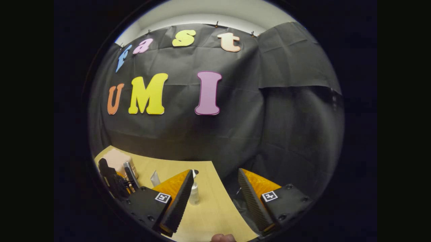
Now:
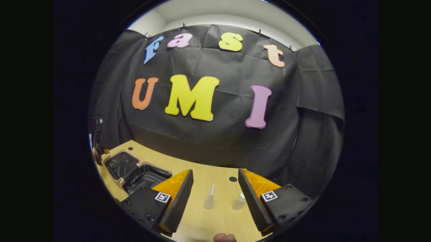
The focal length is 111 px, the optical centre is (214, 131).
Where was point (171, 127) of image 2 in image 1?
[133, 126]
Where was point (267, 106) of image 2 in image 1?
[217, 91]
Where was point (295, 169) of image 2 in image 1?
[268, 155]
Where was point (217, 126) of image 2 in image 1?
[168, 118]
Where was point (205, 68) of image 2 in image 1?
[159, 66]
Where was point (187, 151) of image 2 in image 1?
[150, 147]
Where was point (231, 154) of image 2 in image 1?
[192, 145]
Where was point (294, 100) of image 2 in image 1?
[254, 82]
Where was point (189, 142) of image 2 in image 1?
[150, 138]
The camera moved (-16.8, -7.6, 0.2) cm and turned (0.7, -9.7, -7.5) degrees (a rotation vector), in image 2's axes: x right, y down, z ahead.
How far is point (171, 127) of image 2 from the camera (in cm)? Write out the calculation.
Same point in image 1: (133, 126)
Lens distortion: too large to triangulate
Depth: about 77.2 cm
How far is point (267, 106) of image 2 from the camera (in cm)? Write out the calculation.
Same point in image 1: (217, 91)
Lens distortion: too large to triangulate
Depth: about 68.0 cm
